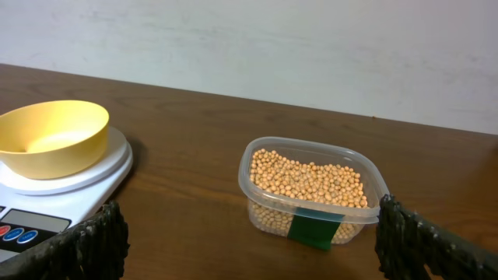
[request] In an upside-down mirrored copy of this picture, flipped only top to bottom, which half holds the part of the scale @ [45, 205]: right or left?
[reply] left
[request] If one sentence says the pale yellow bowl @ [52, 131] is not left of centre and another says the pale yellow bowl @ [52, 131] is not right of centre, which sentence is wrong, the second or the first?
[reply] the first
